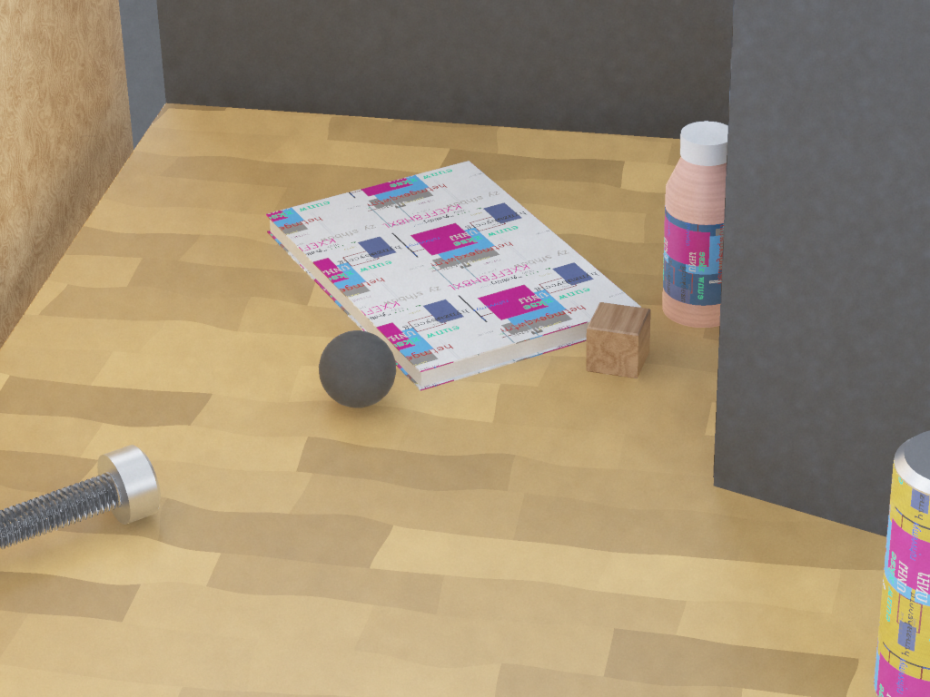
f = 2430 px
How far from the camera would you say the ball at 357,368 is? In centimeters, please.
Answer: 132 cm
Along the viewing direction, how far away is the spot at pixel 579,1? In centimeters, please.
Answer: 162 cm
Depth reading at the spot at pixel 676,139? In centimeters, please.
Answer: 162 cm
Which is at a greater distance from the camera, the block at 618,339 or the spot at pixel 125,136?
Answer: the spot at pixel 125,136
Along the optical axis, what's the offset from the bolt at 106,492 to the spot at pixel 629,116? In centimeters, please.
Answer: 41 cm
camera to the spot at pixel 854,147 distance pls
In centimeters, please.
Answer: 114 cm
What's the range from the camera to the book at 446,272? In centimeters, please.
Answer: 145 cm
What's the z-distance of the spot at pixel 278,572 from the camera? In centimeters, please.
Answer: 122 cm
